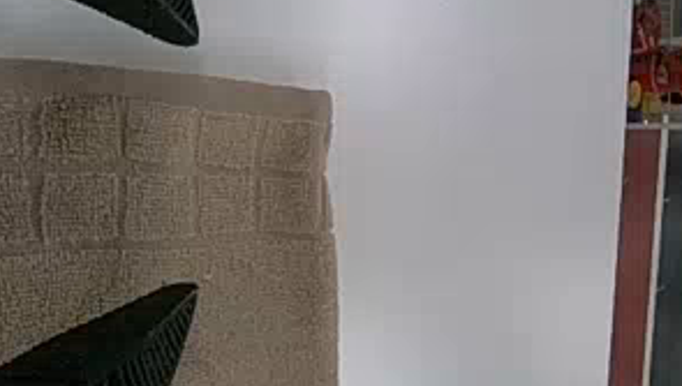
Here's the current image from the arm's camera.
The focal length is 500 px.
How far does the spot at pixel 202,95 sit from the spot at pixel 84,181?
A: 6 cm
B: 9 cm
A
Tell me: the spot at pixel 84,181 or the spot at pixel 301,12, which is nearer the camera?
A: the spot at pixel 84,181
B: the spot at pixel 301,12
A
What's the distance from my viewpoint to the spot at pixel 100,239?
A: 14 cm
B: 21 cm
B
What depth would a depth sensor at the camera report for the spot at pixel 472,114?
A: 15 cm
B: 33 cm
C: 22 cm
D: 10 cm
B
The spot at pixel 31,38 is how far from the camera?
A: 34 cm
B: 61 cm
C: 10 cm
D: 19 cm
D
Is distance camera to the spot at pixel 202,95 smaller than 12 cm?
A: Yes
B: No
B
